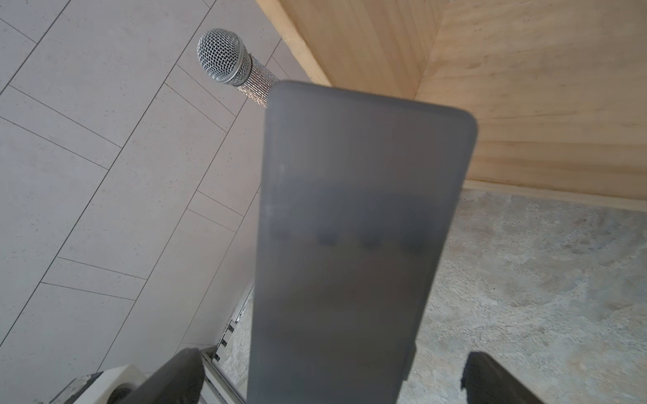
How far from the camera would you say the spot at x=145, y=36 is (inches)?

17.3in

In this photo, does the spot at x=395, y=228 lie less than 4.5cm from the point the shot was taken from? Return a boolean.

false

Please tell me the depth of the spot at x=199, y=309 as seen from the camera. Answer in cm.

59.7cm

